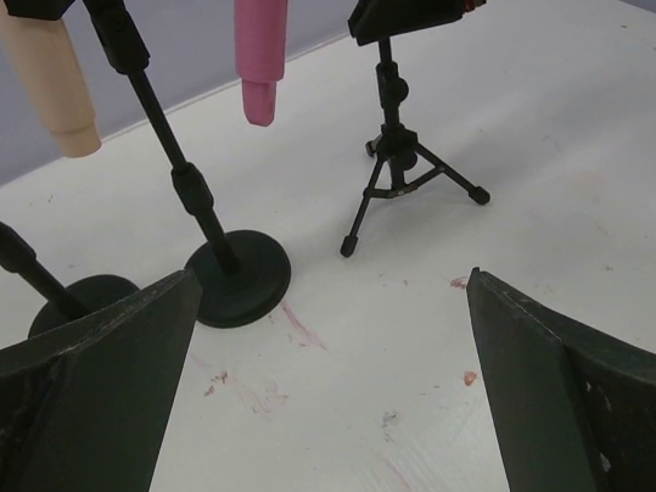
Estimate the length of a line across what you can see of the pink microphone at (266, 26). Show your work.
Real size ≈ 3.1 cm
Edge pixels: (235, 26), (286, 26)
Apparent size = 286 - 235 = 51 px
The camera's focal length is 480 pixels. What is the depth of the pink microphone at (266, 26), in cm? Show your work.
Depth = focal length × real size / apparent size = 480 × 3.1 / 51 = 29.2 cm
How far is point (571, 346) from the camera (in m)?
0.086
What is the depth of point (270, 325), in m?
0.441
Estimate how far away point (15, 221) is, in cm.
57.3
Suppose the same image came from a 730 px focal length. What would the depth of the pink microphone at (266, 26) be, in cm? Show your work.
Depth = focal length × real size / apparent size = 730 × 3.1 / 51 = 44.4 cm
